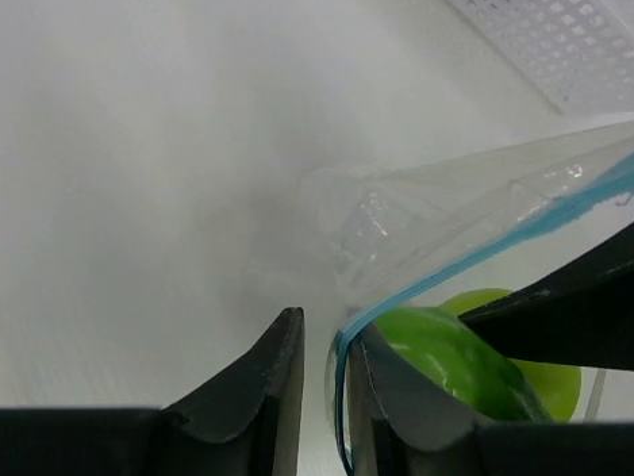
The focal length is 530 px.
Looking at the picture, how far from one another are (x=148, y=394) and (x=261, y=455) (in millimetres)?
206

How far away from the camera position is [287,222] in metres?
0.298

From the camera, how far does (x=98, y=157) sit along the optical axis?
25.9 cm

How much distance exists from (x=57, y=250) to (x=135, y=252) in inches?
1.37

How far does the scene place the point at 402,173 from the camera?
341 millimetres

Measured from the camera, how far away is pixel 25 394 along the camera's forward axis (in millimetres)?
226

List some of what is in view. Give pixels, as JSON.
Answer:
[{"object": "clear zip-top bag", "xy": [446, 212]}]

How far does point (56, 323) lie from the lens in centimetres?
23.7

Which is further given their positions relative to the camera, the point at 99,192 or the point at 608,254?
the point at 99,192

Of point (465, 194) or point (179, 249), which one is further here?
point (465, 194)

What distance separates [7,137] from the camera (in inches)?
9.56

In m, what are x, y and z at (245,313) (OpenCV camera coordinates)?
(-0.038, 0.040, 0.277)

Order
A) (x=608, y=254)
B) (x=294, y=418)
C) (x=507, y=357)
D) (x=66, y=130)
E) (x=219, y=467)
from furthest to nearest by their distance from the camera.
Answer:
1. (x=66, y=130)
2. (x=507, y=357)
3. (x=608, y=254)
4. (x=294, y=418)
5. (x=219, y=467)

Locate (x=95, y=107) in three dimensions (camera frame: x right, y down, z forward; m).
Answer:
(-0.110, -0.065, 0.263)

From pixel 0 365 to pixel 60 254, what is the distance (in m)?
0.054

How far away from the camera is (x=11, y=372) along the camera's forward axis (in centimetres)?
22.6

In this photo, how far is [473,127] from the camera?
1.239 feet

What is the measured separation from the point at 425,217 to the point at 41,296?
0.725 feet
